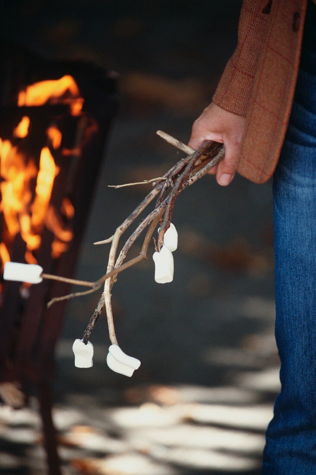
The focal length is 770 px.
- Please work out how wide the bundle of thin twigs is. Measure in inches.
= 3.5
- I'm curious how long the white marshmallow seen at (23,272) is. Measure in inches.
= 1.7
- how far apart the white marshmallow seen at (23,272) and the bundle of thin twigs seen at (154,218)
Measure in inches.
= 7.3
